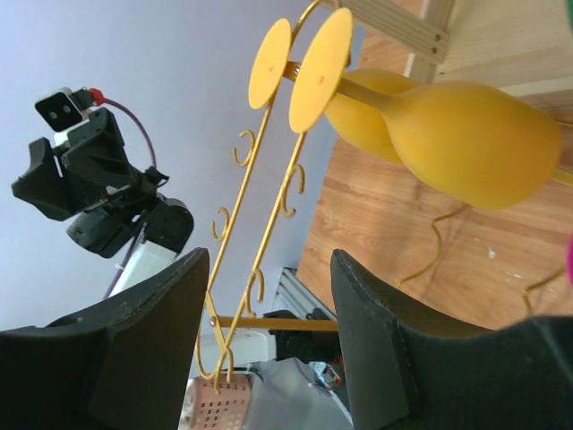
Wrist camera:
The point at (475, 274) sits 45.4 centimetres from the camera.
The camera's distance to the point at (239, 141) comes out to 84.0 centimetres.
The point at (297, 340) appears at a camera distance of 60.9 centimetres.
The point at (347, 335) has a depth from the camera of 11.2 centimetres.
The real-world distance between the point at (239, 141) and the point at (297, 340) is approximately 47.7 centimetres.
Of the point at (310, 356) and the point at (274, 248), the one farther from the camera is the point at (274, 248).
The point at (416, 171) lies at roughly 24.9 centimetres from the camera.
